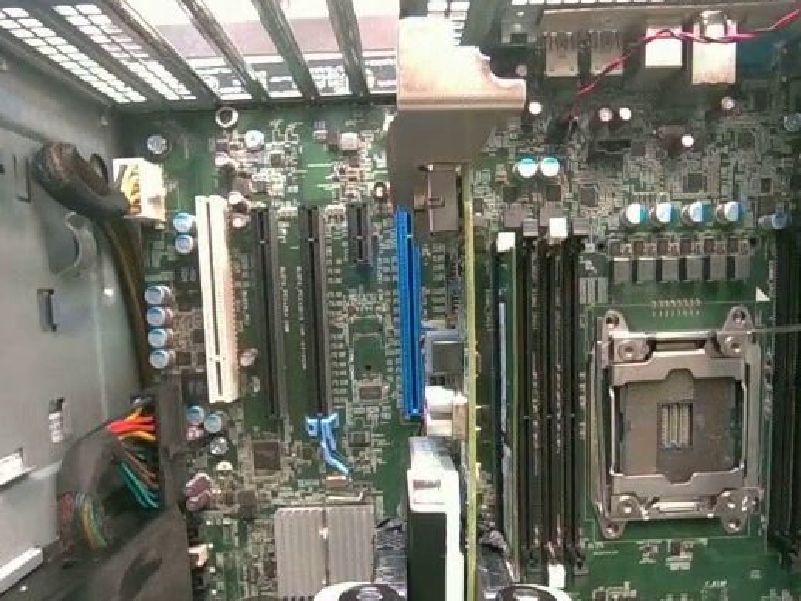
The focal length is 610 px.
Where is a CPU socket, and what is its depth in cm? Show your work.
Location: (678, 396)
Edges: (674, 332), (678, 518)
Apparent size = √((678 − 674)² + (518 − 332)²) = 186 px
Real size ≈ 8.3 cm
Depth = focal length × real size ÷ apparent size = 610 × 8.3 ÷ 186 = 27.2 cm
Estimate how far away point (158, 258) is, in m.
0.262
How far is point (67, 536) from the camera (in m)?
0.203
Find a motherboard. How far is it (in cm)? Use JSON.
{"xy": [674, 237], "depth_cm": 26.1}
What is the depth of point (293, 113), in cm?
25.7
